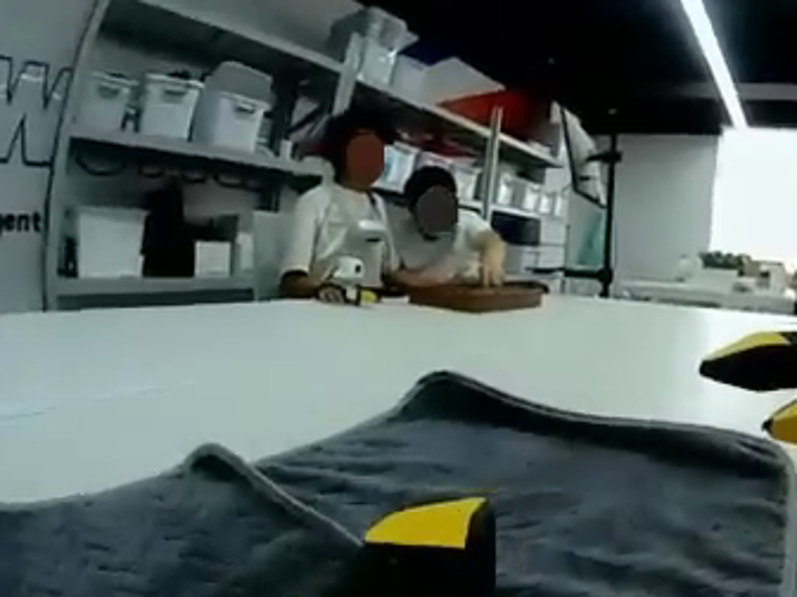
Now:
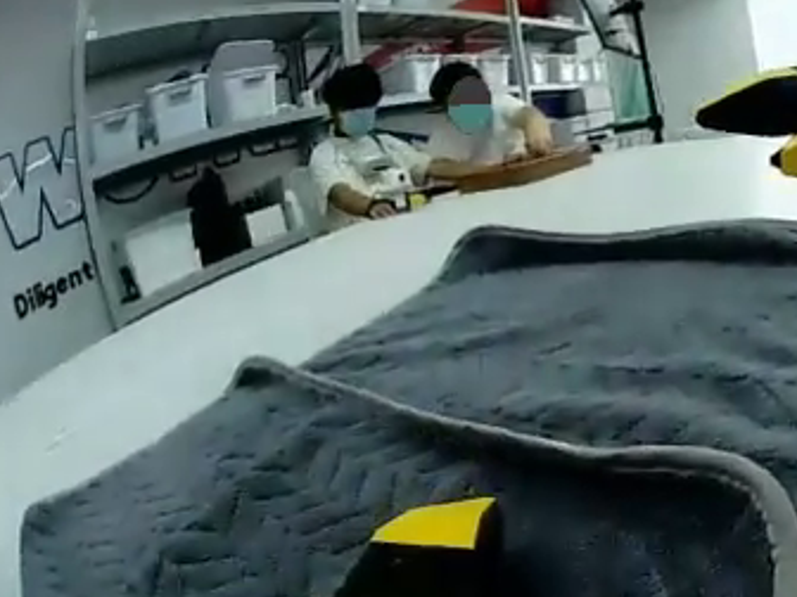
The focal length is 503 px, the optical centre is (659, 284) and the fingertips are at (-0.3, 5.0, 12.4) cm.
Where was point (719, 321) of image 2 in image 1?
[677, 525]
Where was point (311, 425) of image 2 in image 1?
[282, 547]
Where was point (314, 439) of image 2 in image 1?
[286, 563]
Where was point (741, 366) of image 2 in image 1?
[698, 574]
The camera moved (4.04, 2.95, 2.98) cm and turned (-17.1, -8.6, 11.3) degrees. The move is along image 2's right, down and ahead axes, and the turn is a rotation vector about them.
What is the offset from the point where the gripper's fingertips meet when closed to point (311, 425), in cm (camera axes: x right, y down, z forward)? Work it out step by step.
In image 1: (282, 547)
Lens distortion: large, but it mostly cancels out here
Without the rotation = (282, 547) rotated by (17.1, 8.6, -11.3) degrees = (454, 412)
Disparity in x = 454 - 311 = 143 px
Pixels from centre = 454 - 659 = -205 px
Depth = (focal length × move right - pixels from centre × move ahead) / disparity = (503 × 4.04 - (-205) × 2.98) / 143 = (2032.12 - (-610.9)) / 143 = 2643.02 / 143 = 18.5 cm
Right of the camera ≈ -16.1 cm
Down from the camera ≈ 6.5 cm
Offset = (right, down, depth) - fingertips = (-16.1, 6.5, 18.5) - (-0.3, 5.0, 12.4) = (-15.8, 1.5, 6.1) cm
Is that point where the fingertips would close? no
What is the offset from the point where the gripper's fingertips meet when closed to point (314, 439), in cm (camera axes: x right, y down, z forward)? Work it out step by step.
In image 1: (286, 563)
Lens distortion: large, but it mostly cancels out here
Without the rotation = (286, 563) rotated by (17.1, 8.6, -11.3) degrees = (461, 423)
Disparity in x = 461 - 314 = 147 px
Pixels from centre = 461 - 659 = -198 px
Depth = (focal length × move right - pixels from centre × move ahead) / disparity = (503 × 4.04 - (-198) × 2.98) / 147 = (2032.12 - (-590.04)) / 147 = 2622.16 / 147 = 17.8 cm
Right of the camera ≈ -15.5 cm
Down from the camera ≈ 6.9 cm
Offset = (right, down, depth) - fingertips = (-15.5, 6.9, 17.8) - (-0.3, 5.0, 12.4) = (-15.2, 1.9, 5.4) cm
Is that point where the fingertips would close? no
